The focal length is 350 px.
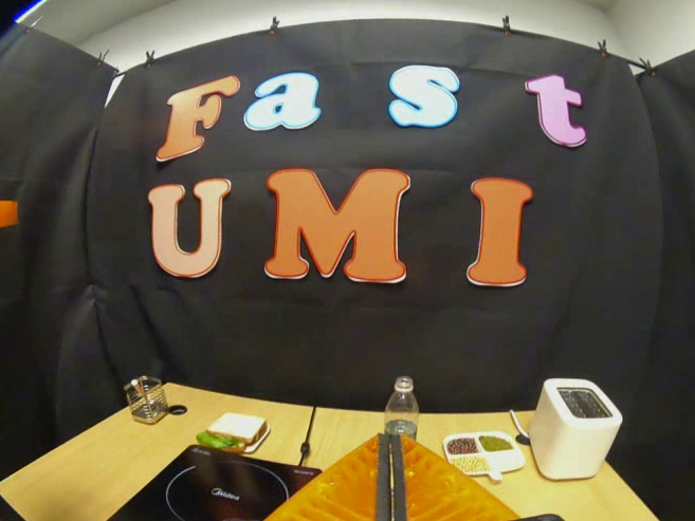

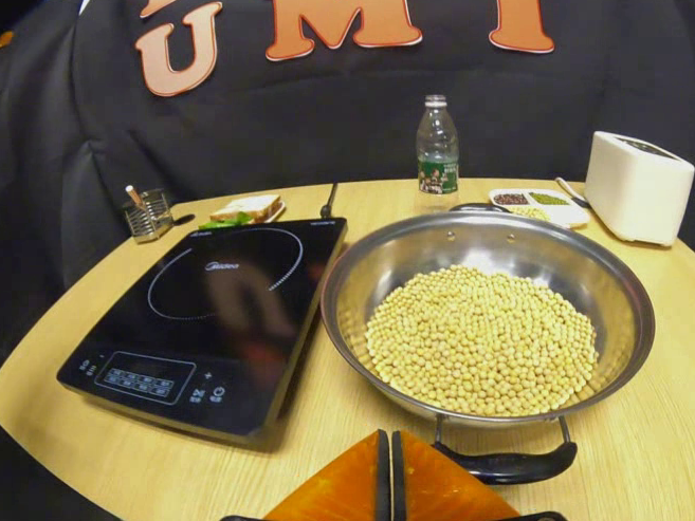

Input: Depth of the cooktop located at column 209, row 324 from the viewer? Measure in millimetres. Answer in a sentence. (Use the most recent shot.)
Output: Its depth is about 267 mm.
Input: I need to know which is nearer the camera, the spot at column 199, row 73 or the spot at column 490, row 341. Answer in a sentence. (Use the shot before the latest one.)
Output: I'd say the spot at column 490, row 341.
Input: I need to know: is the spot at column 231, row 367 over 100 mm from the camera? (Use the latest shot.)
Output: yes
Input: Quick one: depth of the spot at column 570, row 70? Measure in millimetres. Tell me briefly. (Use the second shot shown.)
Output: 556 mm.
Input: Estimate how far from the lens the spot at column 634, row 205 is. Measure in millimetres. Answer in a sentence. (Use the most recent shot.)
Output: It's 352 mm away.
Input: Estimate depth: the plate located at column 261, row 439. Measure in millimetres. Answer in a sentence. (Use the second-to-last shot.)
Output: The plate located at column 261, row 439 sits about 584 mm away.
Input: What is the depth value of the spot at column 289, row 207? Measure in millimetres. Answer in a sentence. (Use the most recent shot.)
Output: That's 691 mm.
